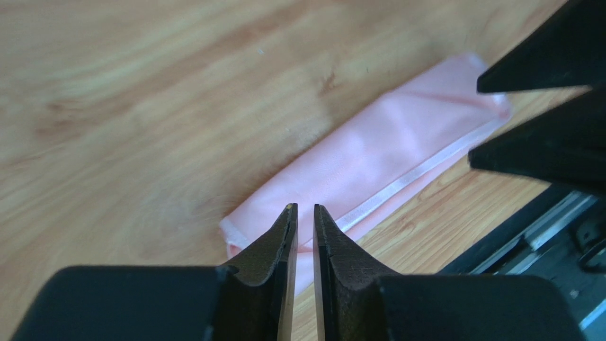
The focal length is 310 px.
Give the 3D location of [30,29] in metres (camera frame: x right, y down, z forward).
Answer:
(-0.182, -0.094, 0.200)

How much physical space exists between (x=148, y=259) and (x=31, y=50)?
6.33 inches

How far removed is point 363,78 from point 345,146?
2.46 inches

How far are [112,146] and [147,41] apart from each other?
0.079 metres

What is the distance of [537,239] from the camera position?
321 millimetres

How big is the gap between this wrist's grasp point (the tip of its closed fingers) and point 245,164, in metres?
0.107

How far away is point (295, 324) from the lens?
261mm

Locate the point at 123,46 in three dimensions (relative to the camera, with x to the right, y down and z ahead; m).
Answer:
(-0.129, -0.089, 0.213)

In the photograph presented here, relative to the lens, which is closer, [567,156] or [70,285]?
[70,285]

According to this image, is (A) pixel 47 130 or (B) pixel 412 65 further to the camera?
(B) pixel 412 65

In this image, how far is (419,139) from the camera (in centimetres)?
25.4

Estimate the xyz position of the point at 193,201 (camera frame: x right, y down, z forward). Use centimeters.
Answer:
(-8.7, 2.1, 23.3)

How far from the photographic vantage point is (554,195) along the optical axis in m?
0.329

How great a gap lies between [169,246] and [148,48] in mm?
145

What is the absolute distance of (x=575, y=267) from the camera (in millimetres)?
331

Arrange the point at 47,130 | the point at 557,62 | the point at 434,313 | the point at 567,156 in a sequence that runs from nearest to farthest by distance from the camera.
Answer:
the point at 434,313
the point at 567,156
the point at 557,62
the point at 47,130

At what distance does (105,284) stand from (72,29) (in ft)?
0.810

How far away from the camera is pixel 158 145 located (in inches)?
8.83

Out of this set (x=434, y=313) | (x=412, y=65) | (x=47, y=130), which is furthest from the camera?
(x=412, y=65)

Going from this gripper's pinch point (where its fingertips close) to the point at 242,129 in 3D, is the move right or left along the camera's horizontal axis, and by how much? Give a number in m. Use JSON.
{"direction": "left", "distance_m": 0.049}

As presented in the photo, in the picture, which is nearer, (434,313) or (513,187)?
(434,313)

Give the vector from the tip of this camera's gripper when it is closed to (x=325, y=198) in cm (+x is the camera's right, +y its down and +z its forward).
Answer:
(1.5, 0.1, 9.1)

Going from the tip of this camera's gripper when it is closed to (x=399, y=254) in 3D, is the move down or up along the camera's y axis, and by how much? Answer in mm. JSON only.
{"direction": "down", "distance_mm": 55}

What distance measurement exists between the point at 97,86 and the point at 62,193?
0.078 m

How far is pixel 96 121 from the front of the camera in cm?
21.3

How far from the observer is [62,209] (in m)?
0.212

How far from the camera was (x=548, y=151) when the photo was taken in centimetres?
14.1
